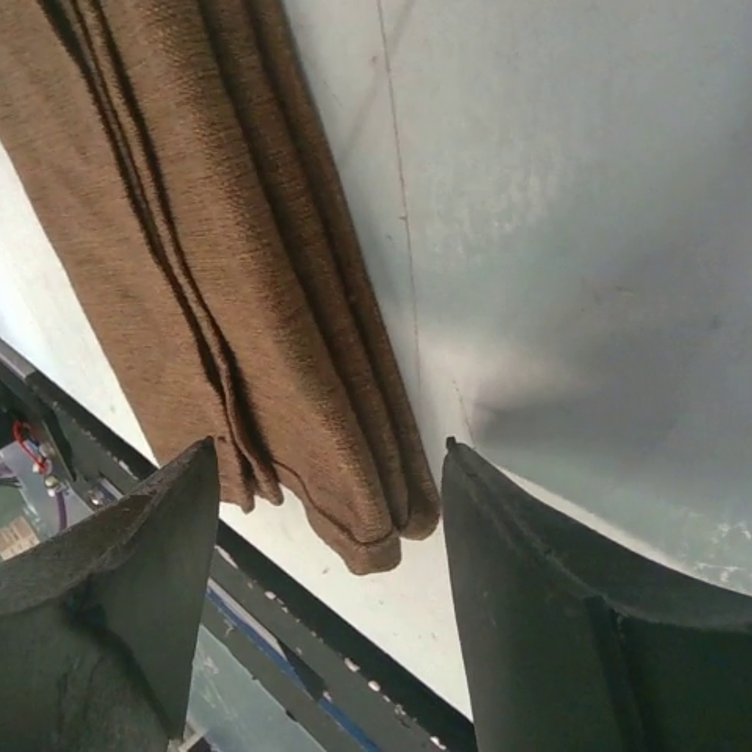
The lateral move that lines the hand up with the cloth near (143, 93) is 0.040 m left.
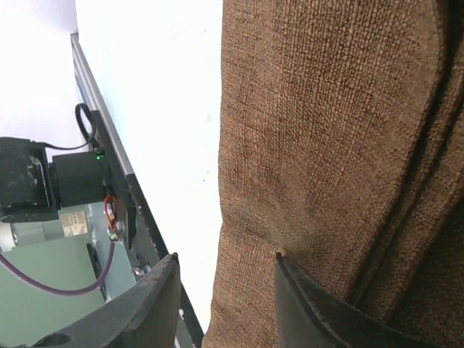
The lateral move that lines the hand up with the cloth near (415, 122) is 0.039 m right.
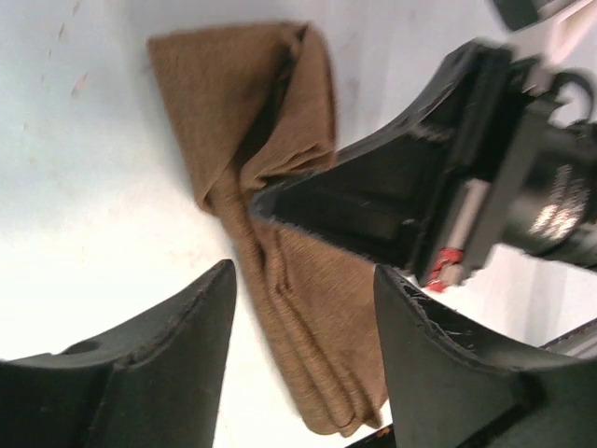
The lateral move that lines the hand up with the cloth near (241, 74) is 0.028 m left.
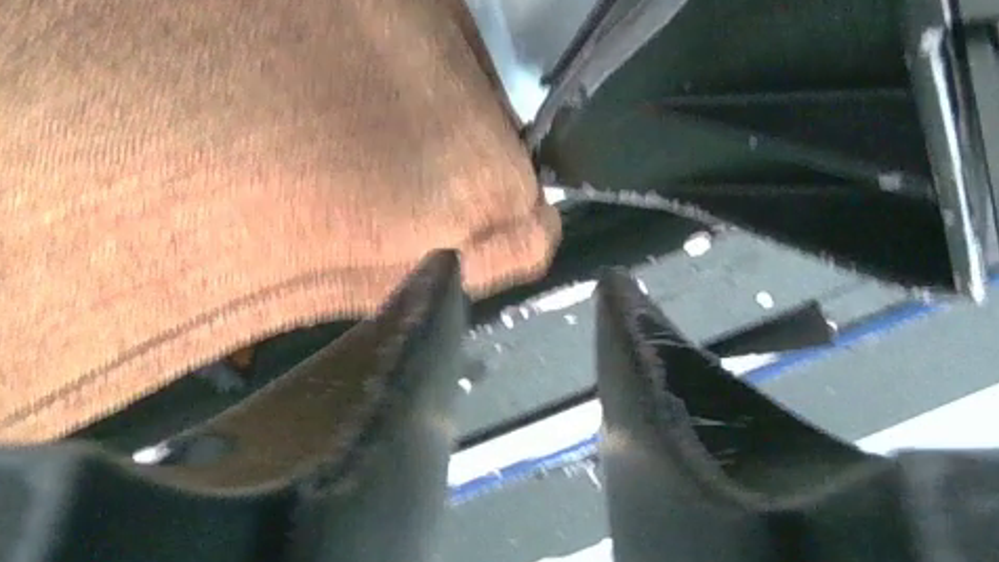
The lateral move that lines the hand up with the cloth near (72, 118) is 0.076 m left.
